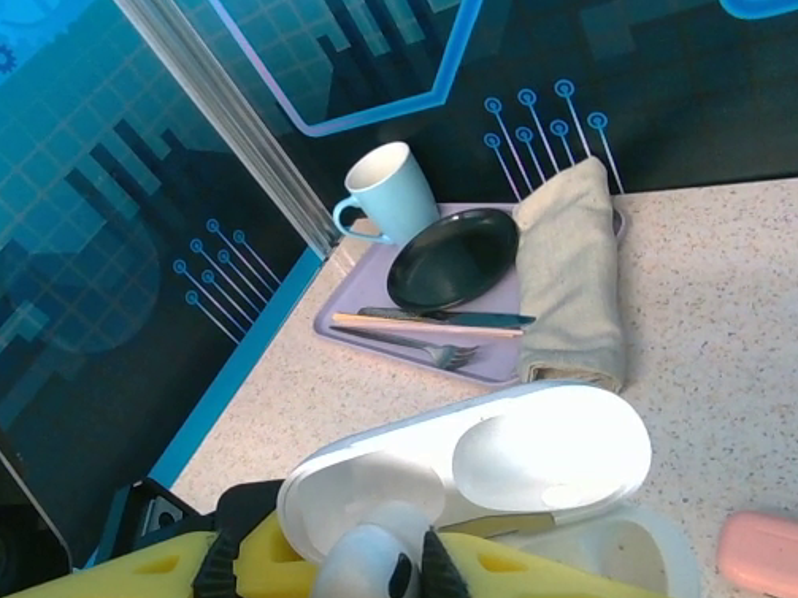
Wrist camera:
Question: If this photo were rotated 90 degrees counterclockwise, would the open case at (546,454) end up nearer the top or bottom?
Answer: top

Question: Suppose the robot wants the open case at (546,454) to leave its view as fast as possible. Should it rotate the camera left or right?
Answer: left

